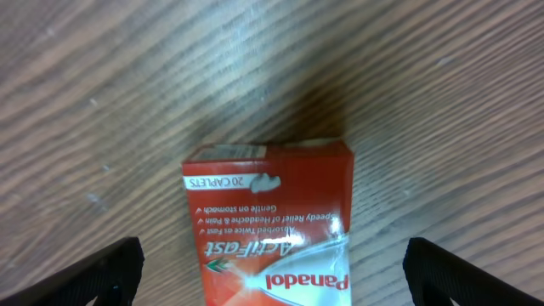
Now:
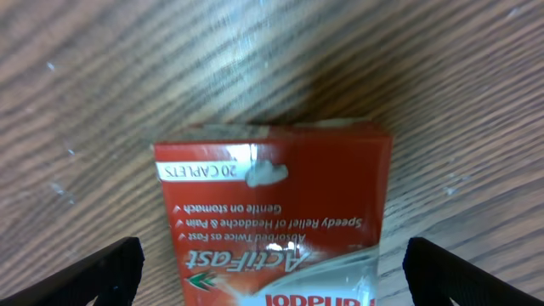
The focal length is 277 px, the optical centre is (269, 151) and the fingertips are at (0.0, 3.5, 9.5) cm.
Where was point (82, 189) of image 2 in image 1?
[114, 197]
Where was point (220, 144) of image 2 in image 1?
[231, 162]
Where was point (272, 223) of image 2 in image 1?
[270, 219]
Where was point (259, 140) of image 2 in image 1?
[259, 158]
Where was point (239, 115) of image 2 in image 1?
[242, 136]
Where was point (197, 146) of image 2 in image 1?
[214, 164]
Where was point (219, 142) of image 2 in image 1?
[230, 160]
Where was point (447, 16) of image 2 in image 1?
[395, 63]
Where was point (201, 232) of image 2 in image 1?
[217, 227]
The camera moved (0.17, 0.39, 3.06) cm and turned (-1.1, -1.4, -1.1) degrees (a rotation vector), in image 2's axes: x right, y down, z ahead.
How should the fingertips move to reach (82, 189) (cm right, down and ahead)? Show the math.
In image 1: (114, 197)
Lens distortion: small
Corrected for the turn = (114, 197) rotated by (1.1, 1.4, 1.1) degrees = (122, 188)
Parallax in x = 122 - 82 = 40 px
Pixels from centre = 122 - 269 = -147 px
Depth = (focal length * move right - pixels from centre * move ahead) / parallax = (277 * 0.17 - (-147) * 3.06) / 40 = (47.09 - (-449.82)) / 40 = 496.91 / 40 = 12.4 cm
Right of the camera = (x - centre x) * depth / focal length = (82 - 269) * 12.4 / 277 = -8.4 cm
Down from the camera = (y - centre y) * depth / focal length = (189 - 151) * 12.4 / 277 = 1.7 cm
Offset = (right, down, depth) - fingertips = (-8.4, 1.7, 12.4) - (0.0, 3.5, 9.5) = (-8.4, -1.8, 2.9) cm
Would the fingertips close on that exact spot? no
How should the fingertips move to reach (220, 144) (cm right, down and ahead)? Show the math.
In image 1: (231, 162)
Lens distortion: small
Corrected for the turn = (231, 162) rotated by (1.1, 1.4, 1.1) degrees = (238, 156)
Parallax in x = 238 - 220 = 18 px
Pixels from centre = 238 - 269 = -31 px
Depth = (focal length * move right - pixels from centre * move ahead) / parallax = (277 * 0.17 - (-31) * 3.06) / 18 = (47.09 - (-94.86)) / 18 = 141.95 / 18 = 7.9 cm
Right of the camera = (x - centre x) * depth / focal length = (220 - 269) * 7.9 / 277 = -1.4 cm
Down from the camera = (y - centre y) * depth / focal length = (144 - 151) * 7.9 / 277 = -0.2 cm
Offset = (right, down, depth) - fingertips = (-1.4, -0.2, 7.9) - (0.0, 3.5, 9.5) = (-1.4, -3.7, -1.6) cm
Would the fingertips close on that exact spot? no
